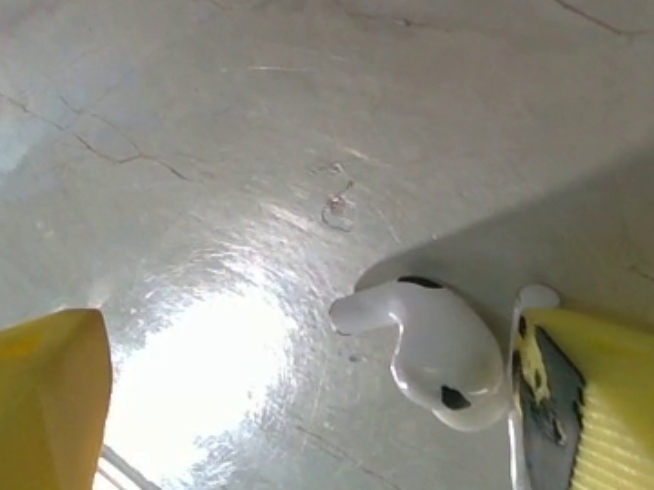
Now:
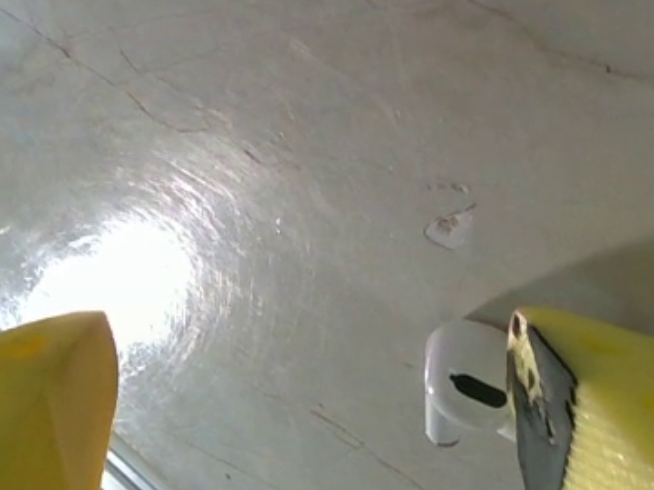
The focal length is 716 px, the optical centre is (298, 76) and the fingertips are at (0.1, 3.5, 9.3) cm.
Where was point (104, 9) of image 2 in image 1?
[39, 60]
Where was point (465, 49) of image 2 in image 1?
[298, 31]
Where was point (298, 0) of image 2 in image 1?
[169, 16]
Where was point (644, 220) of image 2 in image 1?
[482, 164]
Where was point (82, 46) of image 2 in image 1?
[33, 98]
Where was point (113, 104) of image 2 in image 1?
[68, 148]
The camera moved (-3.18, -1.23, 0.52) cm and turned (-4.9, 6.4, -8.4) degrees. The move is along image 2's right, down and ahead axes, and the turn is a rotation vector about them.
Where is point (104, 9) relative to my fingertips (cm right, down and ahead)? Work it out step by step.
Match in image 1: (39, 60)
Lens distortion: small
With the camera's turn undone = (39, 60) rotated by (4.9, -6.4, 8.4) degrees = (-48, -50)
Shift in x = -48 - 104 = -152 px
Pixels from centre = -48 - 298 = -346 px
Depth = (focal length * move right - pixels from centre * move ahead) / shift = (716 * (-3.18) - (-346) * 0.52) / (-152) = (-2276.88 - (-179.92)) / (-152) = -2096.96 / (-152) = 13.8 cm
Right of the camera = (x - centre x) * depth / focal length = (104 - 298) * 13.8 / 716 = -3.7 cm
Down from the camera = (y - centre y) * depth / focal length = (9 - 76) * 13.8 / 716 = -1.3 cm
From the fingertips = (right, down, depth) - fingertips = (-3.7, -1.3, 13.8) - (0.1, 3.5, 9.3) = (-3.8, -4.8, 4.5) cm
If I closed now, would that point be between the fingertips? no
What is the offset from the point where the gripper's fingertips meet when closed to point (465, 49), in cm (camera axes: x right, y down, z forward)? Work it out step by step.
Match in image 1: (298, 31)
Lens distortion: small
With the camera's turn undone = (298, 31) rotated by (4.9, -6.4, 8.4) degrees = (229, -37)
Shift in x = 229 - 465 = -236 px
Pixels from centre = 229 - 298 = -69 px
Depth = (focal length * move right - pixels from centre * move ahead) / shift = (716 * (-3.18) - (-69) * 0.52) / (-236) = (-2276.88 - (-35.88)) / (-236) = -2241 / (-236) = 9.5 cm
Right of the camera = (x - centre x) * depth / focal length = (465 - 298) * 9.5 / 716 = 2.2 cm
Down from the camera = (y - centre y) * depth / focal length = (49 - 76) * 9.5 / 716 = -0.4 cm
From the fingertips = (right, down, depth) - fingertips = (2.2, -0.4, 9.5) - (0.1, 3.5, 9.3) = (2.1, -3.9, 0.2) cm
If I closed now, would that point be between the fingertips? no
